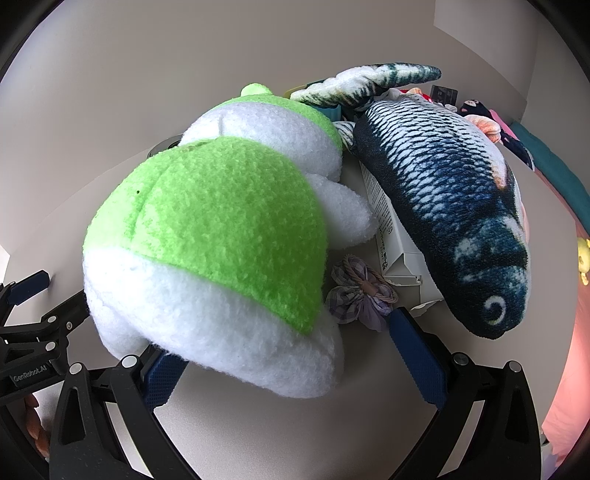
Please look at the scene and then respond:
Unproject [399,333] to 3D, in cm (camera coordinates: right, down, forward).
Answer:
(5.3, 4.2, 10.0)

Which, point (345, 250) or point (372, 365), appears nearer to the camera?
point (372, 365)

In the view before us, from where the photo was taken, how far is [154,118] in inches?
8.94

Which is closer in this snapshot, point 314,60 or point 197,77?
point 197,77

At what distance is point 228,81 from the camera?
24.7 centimetres

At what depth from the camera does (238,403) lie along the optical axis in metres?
0.096

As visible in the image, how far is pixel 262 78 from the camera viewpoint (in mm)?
266

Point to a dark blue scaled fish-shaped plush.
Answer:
(450, 199)

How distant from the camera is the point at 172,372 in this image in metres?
0.076

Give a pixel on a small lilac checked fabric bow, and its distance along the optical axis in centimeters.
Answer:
(360,292), 13.0 centimeters

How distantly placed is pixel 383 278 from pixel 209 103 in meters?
0.313

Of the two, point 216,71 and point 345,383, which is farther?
point 216,71

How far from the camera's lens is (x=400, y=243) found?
119 millimetres

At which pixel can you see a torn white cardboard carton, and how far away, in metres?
[398, 240], 0.120 metres

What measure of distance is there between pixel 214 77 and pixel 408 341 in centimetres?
35.3

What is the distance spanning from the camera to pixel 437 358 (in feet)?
0.213

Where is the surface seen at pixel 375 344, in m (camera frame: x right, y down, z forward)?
(0.045, 0.053, 0.114)

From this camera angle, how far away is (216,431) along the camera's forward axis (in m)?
0.085

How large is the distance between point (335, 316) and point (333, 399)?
0.155ft

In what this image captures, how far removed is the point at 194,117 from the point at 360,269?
29.9cm
